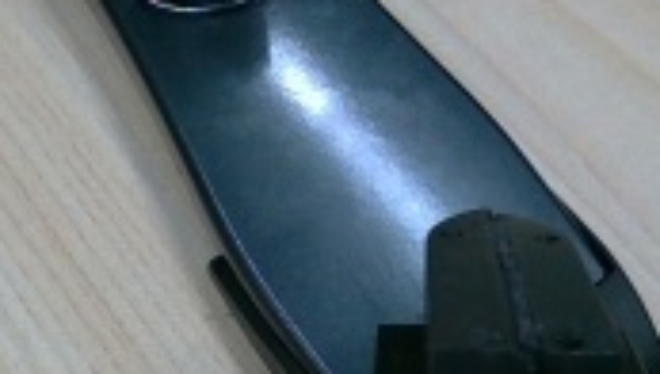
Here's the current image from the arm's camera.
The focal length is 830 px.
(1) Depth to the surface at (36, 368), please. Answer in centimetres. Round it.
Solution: The camera is 13 centimetres from the surface at (36, 368).
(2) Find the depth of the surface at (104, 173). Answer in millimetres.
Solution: About 144 millimetres from the camera.
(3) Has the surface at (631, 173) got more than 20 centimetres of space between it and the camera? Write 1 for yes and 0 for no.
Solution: 0
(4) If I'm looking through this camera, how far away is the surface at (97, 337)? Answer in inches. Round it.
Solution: That's 5 inches.
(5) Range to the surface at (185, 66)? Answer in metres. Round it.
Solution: Its depth is about 0.14 metres.
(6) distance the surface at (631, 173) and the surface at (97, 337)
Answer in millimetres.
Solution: approx 93 millimetres
